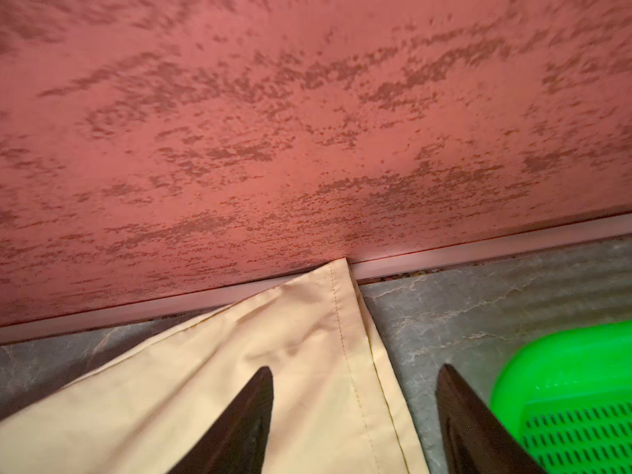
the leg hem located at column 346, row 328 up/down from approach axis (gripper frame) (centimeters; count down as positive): 12
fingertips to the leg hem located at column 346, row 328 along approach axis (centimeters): 14
